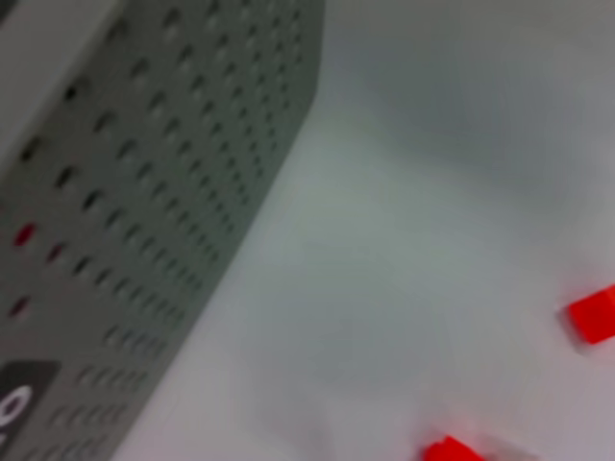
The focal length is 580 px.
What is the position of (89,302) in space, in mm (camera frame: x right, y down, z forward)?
(-41, 13, 116)

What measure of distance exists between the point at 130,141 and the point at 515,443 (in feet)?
0.540

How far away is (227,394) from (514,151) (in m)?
0.139

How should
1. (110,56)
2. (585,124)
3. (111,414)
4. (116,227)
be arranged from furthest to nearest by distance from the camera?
(585,124), (111,414), (116,227), (110,56)

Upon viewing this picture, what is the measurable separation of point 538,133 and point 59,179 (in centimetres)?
19.0

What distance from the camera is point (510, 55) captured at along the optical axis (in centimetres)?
23.4

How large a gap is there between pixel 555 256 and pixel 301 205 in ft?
0.310

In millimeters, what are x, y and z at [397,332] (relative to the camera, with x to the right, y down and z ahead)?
(34, 35, 208)

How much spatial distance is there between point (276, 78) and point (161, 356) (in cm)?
8.8

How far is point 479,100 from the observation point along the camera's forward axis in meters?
0.230

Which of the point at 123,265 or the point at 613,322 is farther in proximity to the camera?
the point at 613,322

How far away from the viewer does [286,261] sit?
0.709 ft

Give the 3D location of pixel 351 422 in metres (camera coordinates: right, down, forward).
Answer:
(0.017, 0.065, 0.201)

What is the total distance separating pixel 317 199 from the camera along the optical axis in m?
0.222

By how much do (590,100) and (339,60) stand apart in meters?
0.098

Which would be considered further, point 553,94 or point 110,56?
point 553,94

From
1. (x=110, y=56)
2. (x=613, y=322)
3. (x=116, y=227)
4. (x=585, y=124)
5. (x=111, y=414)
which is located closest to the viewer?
(x=110, y=56)

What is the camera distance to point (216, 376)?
0.207 m

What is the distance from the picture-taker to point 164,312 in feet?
0.524

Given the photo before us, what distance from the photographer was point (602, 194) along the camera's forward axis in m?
0.219

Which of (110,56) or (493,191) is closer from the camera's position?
(110,56)

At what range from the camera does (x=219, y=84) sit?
0.125 meters

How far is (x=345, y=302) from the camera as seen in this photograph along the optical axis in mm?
212
